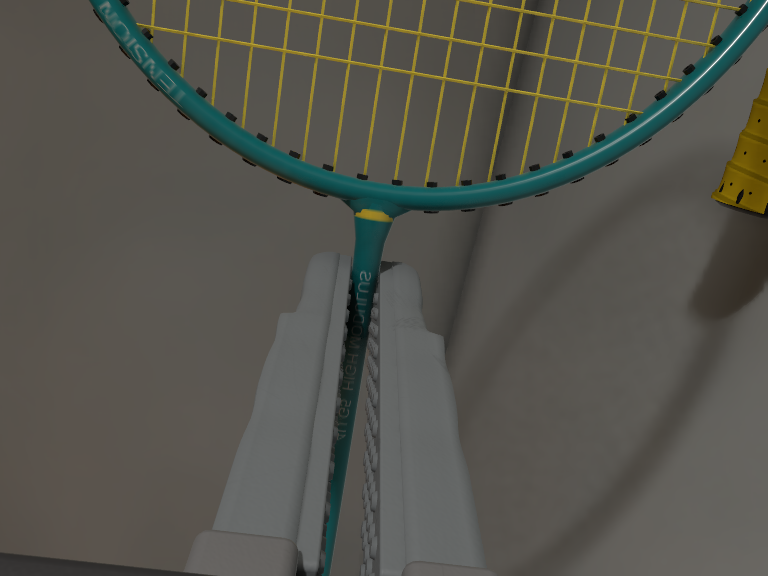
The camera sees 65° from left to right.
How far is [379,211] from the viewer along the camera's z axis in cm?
14.8

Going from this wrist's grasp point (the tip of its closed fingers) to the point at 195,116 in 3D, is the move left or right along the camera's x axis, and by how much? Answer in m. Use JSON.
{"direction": "left", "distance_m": 0.038}

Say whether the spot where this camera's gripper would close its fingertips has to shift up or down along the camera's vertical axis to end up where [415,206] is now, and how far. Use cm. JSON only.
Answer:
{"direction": "up", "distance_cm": 1.9}

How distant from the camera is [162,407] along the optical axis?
0.624 metres

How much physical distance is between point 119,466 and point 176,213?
0.936 feet

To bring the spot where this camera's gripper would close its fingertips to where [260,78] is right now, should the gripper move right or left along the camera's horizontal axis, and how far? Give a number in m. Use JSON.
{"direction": "left", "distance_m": 0.102}

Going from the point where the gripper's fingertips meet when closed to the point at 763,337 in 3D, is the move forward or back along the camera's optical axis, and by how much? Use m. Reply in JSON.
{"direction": "forward", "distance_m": 0.123}

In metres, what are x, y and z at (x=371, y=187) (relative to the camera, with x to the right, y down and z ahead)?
(-0.003, -0.025, 0.147)

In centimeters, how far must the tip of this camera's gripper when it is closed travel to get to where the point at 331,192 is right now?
3.1

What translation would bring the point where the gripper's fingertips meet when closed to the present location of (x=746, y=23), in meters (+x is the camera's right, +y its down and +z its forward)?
(0.092, -0.062, -0.026)

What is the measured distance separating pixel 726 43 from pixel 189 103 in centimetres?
12.8

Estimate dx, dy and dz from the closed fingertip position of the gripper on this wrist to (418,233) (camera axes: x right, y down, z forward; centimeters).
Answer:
(4.1, -5.4, 44.5)

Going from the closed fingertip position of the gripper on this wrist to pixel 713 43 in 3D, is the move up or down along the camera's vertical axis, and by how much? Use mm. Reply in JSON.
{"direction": "up", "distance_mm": 59}

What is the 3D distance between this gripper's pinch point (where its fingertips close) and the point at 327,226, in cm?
42.9

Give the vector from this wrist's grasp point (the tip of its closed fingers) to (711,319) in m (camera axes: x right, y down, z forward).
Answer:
(0.181, 0.018, 0.154)

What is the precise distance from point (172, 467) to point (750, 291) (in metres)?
0.575

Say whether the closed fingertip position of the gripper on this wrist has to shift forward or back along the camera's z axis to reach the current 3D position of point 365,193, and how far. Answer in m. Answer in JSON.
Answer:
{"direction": "back", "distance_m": 0.021}

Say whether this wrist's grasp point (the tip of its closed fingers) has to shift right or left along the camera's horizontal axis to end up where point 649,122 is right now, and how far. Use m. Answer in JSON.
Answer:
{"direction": "right", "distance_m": 0.070}

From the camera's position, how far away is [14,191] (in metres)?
0.519

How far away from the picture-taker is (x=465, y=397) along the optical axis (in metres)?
0.611
